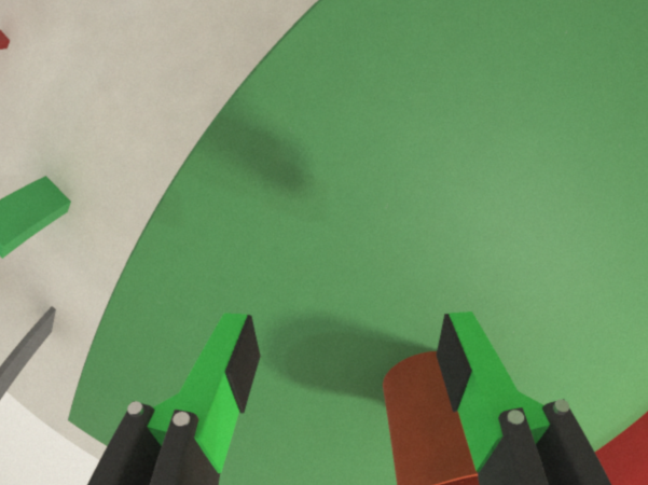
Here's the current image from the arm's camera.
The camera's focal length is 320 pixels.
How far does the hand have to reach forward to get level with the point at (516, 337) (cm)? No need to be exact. 9 cm
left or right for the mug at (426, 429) right
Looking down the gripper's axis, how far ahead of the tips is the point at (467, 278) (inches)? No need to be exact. 3 in
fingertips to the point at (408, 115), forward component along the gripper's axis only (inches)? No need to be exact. 3 in
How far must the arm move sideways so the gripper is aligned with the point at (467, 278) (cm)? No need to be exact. 8 cm to the right
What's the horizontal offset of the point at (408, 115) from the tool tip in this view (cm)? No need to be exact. 3 cm to the right
